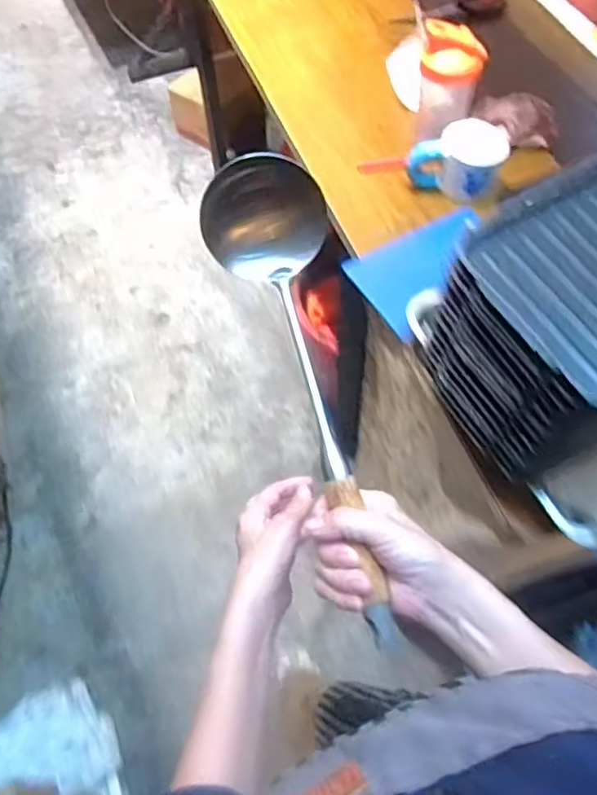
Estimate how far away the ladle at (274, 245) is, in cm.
46.5
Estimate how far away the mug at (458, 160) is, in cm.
92.2
